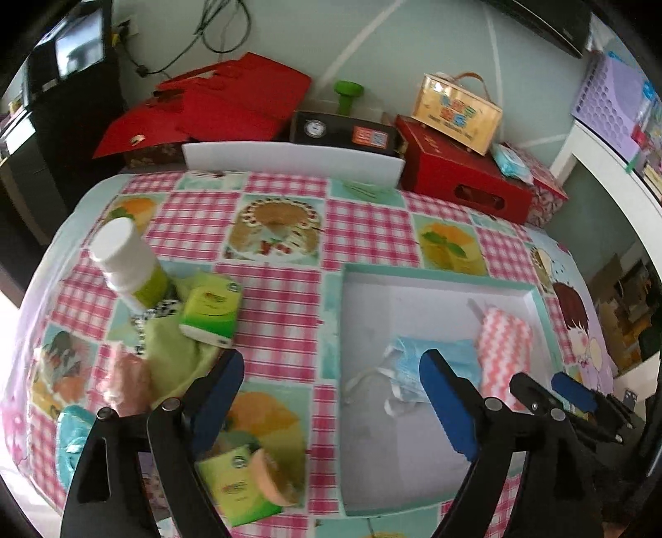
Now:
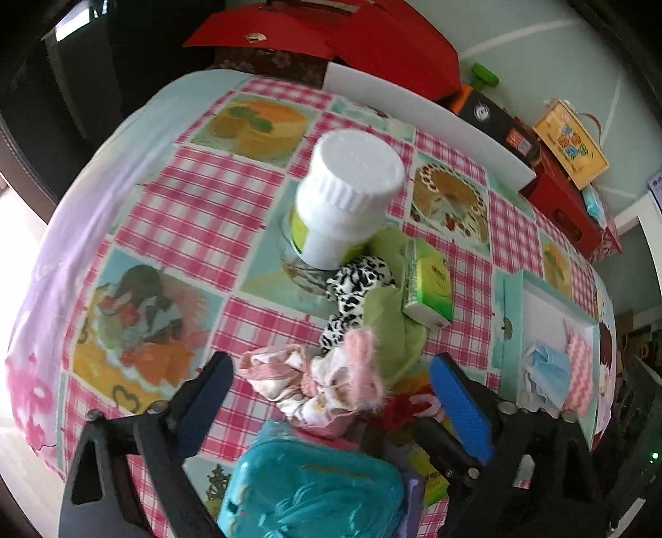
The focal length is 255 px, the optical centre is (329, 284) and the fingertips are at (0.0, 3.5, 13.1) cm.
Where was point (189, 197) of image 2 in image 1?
[84, 284]
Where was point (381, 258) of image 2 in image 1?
[178, 297]
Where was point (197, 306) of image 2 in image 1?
[86, 352]
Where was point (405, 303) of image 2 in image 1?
[181, 328]
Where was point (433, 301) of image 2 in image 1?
[198, 321]
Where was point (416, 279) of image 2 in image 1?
[185, 307]
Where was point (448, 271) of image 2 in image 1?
[238, 293]
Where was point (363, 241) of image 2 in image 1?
[140, 288]
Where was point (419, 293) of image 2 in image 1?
[183, 317]
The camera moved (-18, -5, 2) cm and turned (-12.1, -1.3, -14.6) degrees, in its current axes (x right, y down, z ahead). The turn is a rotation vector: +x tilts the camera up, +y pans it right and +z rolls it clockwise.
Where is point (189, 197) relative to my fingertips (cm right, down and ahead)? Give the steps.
In image 1: (84, 284)
Lens distortion: too large to triangulate
Depth by eye: about 19.2 cm
Right of the camera: about -12.5 cm
Down from the camera: about -7.8 cm
From the fingertips = (right, down, depth) - fingertips = (-12.5, -7.8, 19.2) - (0.0, 3.5, 13.1) = (-12.5, -11.3, 6.1) cm
Between the fingers? no
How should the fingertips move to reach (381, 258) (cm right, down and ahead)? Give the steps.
In image 1: (178, 297)
Lens distortion: too large to triangulate
Depth by eye: about 20.3 cm
Right of the camera = (x - centre x) * depth / focal length = (381 - 329) * 20.3 / 255 = 4.1 cm
Down from the camera = (y - centre y) * depth / focal length = (258 - 284) * 20.3 / 255 = -2.1 cm
From the fingertips = (right, down, depth) - fingertips = (4.1, -2.1, 20.3) - (0.0, 3.5, 13.1) = (4.1, -5.6, 7.2) cm
Between the fingers? no
